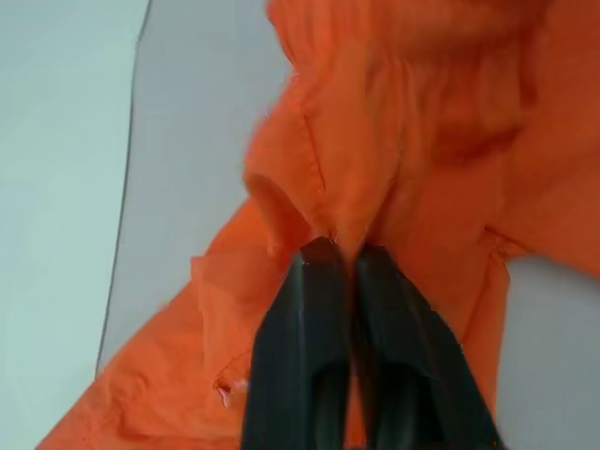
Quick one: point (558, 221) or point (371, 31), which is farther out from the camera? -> Point (558, 221).
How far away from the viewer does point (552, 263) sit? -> 18.6 cm.
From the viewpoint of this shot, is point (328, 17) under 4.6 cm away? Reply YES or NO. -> NO.
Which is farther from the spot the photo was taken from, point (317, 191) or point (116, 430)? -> Point (116, 430).
